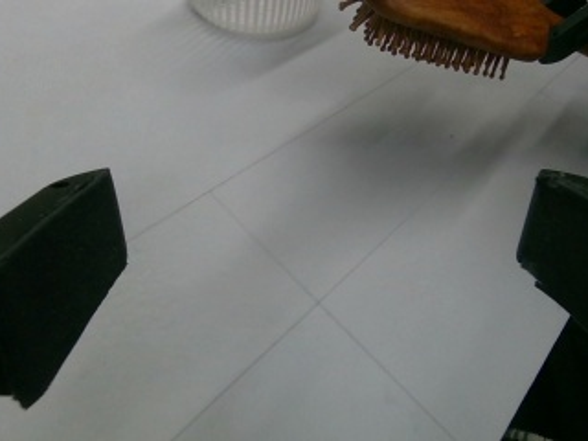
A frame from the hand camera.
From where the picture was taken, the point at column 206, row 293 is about 8.1 inches away.
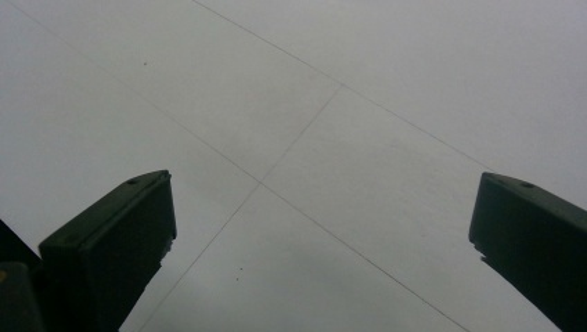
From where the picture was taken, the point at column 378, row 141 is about 7.8 inches away.
